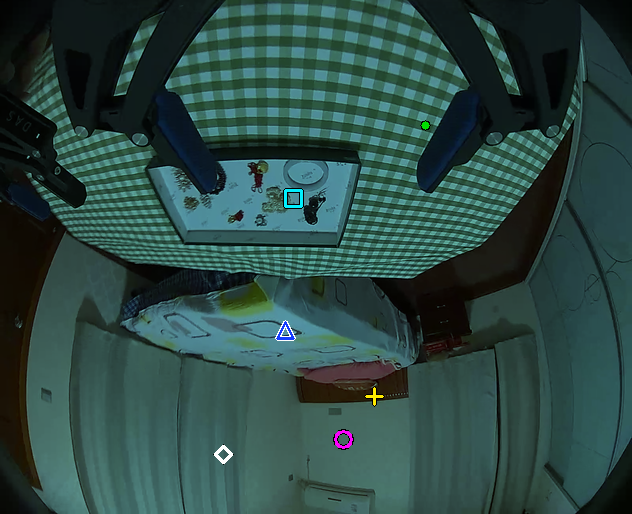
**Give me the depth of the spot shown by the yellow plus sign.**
88.6 inches

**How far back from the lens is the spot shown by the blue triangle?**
35.4 inches

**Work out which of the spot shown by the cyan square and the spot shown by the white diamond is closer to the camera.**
the spot shown by the cyan square

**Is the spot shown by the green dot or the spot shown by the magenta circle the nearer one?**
the spot shown by the green dot

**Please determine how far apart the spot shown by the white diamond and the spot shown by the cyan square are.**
88.2 inches

